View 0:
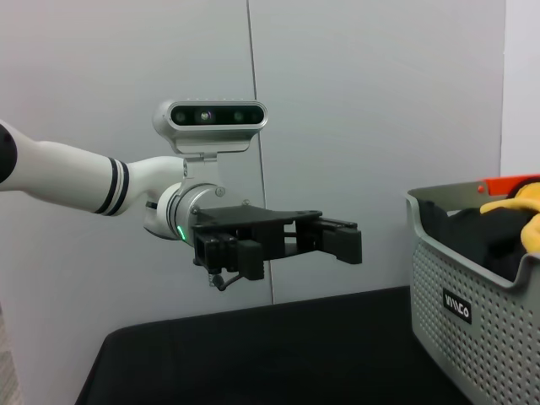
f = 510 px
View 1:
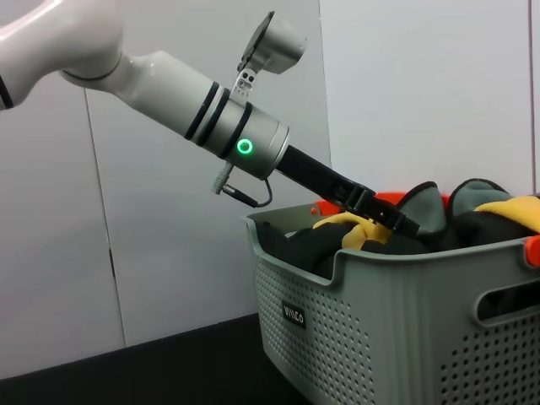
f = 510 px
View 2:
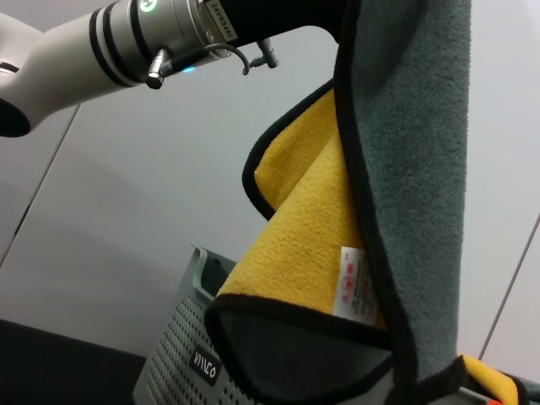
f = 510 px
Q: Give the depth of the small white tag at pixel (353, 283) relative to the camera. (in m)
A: Measured from the camera, the small white tag at pixel (353, 283) is 0.20 m away.
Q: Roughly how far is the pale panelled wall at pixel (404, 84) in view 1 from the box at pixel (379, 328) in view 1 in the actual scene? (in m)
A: The pale panelled wall at pixel (404, 84) in view 1 and the box at pixel (379, 328) in view 1 sit about 0.42 m from each other.
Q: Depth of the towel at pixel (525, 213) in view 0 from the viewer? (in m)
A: The towel at pixel (525, 213) in view 0 has a depth from the camera of 0.56 m.
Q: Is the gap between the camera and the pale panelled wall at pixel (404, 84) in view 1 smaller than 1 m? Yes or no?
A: yes
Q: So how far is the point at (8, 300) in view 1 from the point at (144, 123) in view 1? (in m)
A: Measured in 3D, the distance from the point at (8, 300) in view 1 to the point at (144, 123) in view 1 is 0.30 m.
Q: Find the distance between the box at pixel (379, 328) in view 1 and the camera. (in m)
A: The distance between the lens and the box at pixel (379, 328) in view 1 is 0.40 m.
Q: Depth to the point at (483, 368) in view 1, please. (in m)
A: The z-distance from the camera to the point at (483, 368) in view 1 is 0.41 m.
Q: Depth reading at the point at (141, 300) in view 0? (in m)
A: The point at (141, 300) in view 0 sits 0.75 m from the camera.
